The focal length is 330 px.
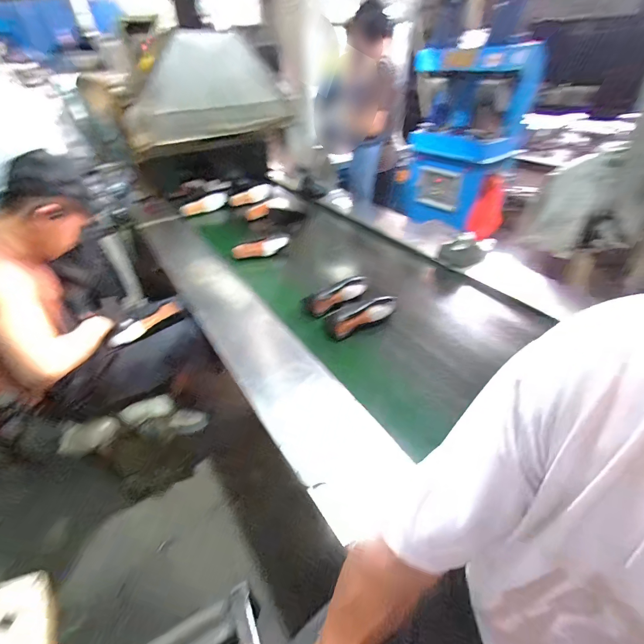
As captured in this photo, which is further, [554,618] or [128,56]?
[128,56]

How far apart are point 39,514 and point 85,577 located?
1.168 ft

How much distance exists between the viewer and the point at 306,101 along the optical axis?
2.056 meters

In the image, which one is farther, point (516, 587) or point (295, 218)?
point (295, 218)

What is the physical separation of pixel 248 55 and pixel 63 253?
1633mm

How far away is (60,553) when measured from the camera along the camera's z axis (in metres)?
1.500

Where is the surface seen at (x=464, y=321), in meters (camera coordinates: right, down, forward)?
(0.506, -0.002, 1.180)

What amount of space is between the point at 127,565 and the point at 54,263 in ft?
5.400

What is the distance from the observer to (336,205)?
233.7 cm

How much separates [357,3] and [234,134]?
1.029 meters

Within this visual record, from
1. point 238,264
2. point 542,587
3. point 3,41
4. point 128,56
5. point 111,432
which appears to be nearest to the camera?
point 542,587

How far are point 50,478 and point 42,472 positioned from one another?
0.144 ft

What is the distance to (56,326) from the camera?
0.870 metres

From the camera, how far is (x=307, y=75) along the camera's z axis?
6.013 ft

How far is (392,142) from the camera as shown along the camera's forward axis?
89.27 inches

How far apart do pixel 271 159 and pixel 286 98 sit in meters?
0.583

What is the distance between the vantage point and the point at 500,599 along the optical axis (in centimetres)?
28.6

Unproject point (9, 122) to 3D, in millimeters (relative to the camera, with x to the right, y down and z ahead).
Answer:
(-1600, -1023, 1707)

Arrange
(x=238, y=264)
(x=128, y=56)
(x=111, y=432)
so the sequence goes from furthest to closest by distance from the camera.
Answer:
(x=128, y=56) > (x=238, y=264) > (x=111, y=432)

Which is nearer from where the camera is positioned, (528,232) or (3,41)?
(528,232)

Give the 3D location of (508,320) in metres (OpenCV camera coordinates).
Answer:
(0.653, -0.005, 1.166)

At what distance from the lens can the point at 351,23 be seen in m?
1.694

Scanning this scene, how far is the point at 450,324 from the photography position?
117.1 centimetres
